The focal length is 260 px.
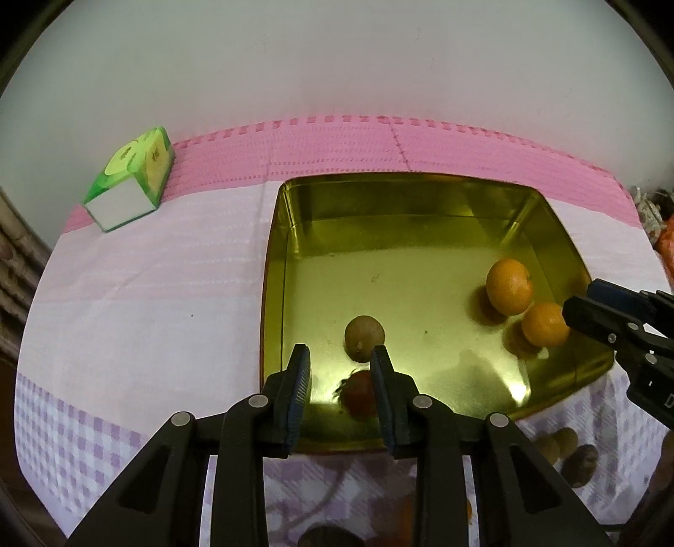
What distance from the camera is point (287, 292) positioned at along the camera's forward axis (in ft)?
0.603

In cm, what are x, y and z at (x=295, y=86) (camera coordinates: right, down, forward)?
(-6.1, -27.9, 28.1)

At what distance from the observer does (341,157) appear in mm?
271

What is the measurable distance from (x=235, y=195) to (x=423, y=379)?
240 millimetres

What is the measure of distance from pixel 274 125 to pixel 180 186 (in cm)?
16.3

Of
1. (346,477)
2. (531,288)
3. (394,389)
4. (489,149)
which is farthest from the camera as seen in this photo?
(489,149)

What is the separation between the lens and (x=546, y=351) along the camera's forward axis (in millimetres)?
151

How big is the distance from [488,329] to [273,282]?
15.4 cm

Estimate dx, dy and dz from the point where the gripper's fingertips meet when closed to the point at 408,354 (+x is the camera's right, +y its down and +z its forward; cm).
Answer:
(4.6, 1.1, 3.0)

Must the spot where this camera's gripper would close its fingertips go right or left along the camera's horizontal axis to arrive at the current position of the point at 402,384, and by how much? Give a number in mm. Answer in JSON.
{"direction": "right", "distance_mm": 24}

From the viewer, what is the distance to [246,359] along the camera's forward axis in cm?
16.0

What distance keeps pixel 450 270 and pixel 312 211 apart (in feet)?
0.397

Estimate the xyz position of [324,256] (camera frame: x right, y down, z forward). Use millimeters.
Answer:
(-11, -22, 201)

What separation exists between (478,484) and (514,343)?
14.0 centimetres

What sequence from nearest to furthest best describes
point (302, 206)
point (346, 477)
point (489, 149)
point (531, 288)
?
point (346, 477) < point (531, 288) < point (302, 206) < point (489, 149)

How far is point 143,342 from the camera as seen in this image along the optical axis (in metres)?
0.163

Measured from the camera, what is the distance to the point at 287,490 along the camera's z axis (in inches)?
4.58

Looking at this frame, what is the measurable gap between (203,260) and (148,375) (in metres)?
0.108

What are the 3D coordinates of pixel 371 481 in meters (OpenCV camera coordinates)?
(0.020, 0.117, 0.120)

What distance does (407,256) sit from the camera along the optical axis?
19.9 cm

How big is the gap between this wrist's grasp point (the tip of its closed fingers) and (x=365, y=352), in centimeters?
2.7

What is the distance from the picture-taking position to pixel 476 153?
0.283 m

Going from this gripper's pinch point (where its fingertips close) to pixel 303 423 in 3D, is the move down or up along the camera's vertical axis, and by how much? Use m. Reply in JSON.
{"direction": "down", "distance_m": 0.049}

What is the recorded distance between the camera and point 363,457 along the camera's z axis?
0.128m

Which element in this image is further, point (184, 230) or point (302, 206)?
point (184, 230)

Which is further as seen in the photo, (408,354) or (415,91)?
(415,91)

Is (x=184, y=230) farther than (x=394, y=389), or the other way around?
(x=184, y=230)
